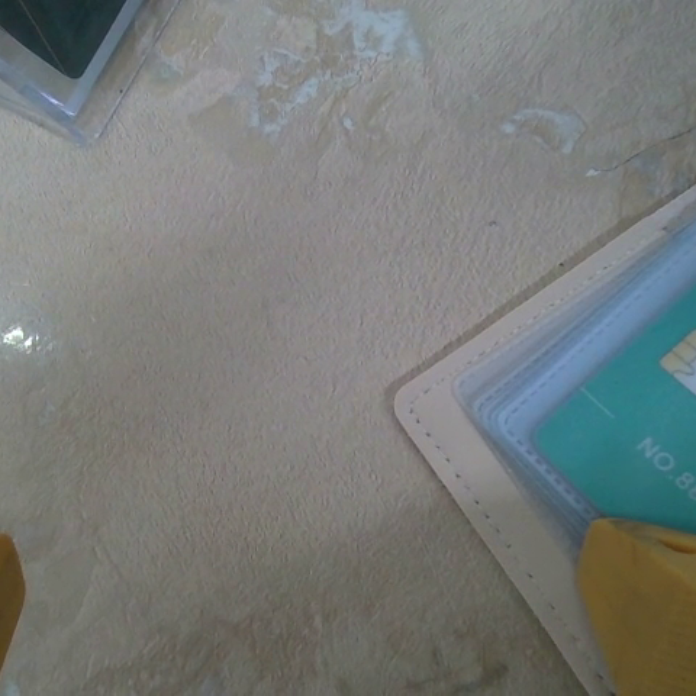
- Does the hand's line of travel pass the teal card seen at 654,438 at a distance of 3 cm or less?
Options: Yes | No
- No
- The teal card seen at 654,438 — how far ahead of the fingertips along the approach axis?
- 7 mm.
